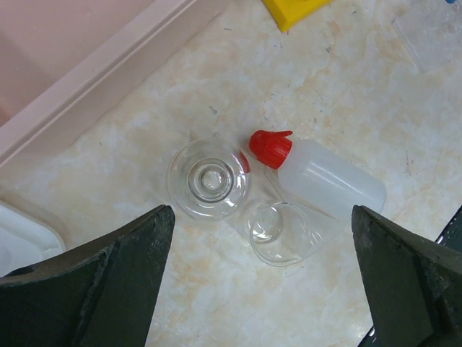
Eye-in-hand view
Q1. If you covered the half of the photo that doesn't show the white squeeze bottle at [318, 177], which half would stay visible, right or left?
A1. right

Q2. From the middle of the image, which direction, right or left, should a sideways sweep go so that it meets the white squeeze bottle at [318, 177] on its way to the border?
A2. right

